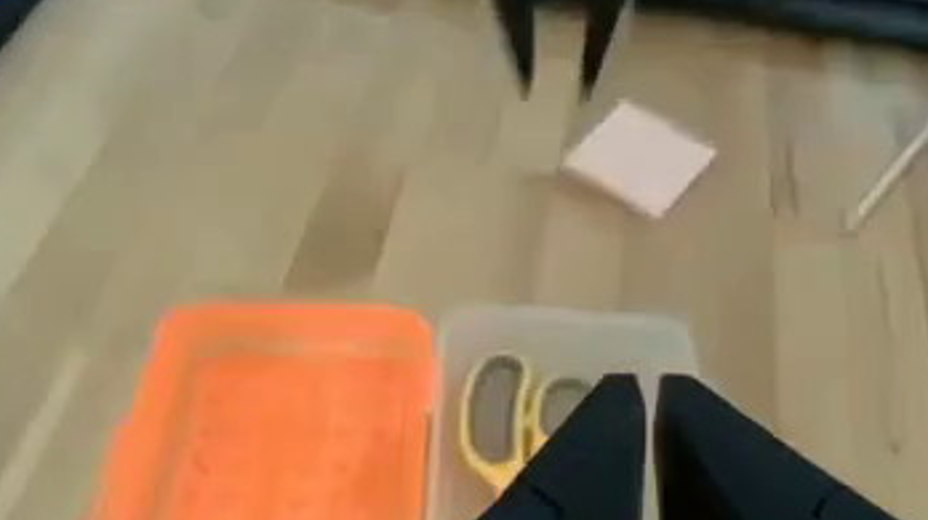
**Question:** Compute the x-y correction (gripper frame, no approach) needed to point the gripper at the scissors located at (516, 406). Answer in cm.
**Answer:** It's 3.8 centimetres to the left and 16.1 centimetres down.

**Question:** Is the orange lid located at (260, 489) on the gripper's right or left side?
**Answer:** Left, judging by the image.

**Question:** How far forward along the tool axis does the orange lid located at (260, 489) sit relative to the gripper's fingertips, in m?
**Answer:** I'd say 0.245 metres.

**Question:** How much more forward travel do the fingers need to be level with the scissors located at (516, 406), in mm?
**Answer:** 295 millimetres in the pointing direction.

